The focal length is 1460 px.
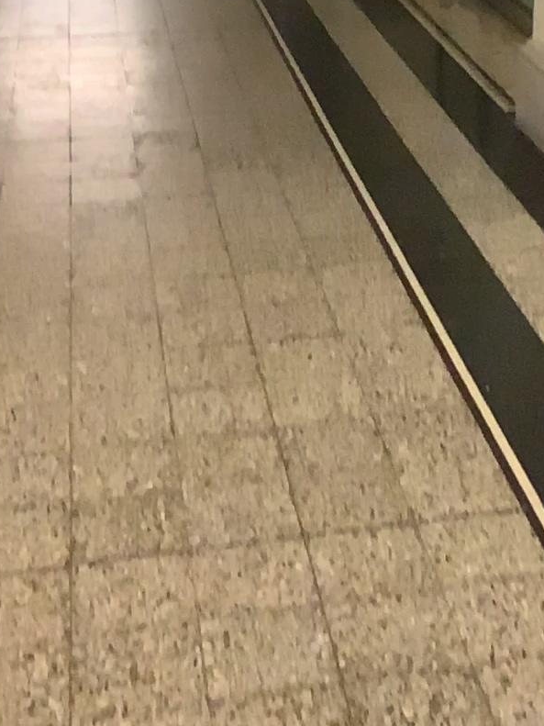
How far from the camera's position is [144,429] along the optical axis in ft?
9.85

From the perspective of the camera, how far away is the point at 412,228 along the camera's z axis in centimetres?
393

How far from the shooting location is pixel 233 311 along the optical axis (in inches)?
137

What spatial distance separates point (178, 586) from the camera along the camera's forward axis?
2515mm

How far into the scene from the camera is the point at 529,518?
264 centimetres

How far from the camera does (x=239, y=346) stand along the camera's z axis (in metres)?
3.32

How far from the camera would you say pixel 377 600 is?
245cm

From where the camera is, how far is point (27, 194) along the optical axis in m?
4.26
